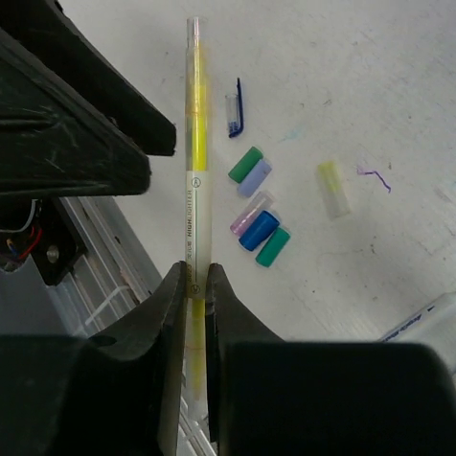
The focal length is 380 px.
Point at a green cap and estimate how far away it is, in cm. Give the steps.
Position in the image: (279, 238)
Edges: (260, 264), (285, 230)
Span in the image = sqrt((285 - 260)^2 + (264 - 230)^2) = 42 px
Physical span: about 3.2 cm
Depth = focal length * physical span / span in the image = 380 * 3.2 / 42 = 29.0 cm
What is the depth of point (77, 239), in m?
0.406
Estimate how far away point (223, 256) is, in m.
0.314
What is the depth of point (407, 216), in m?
0.245
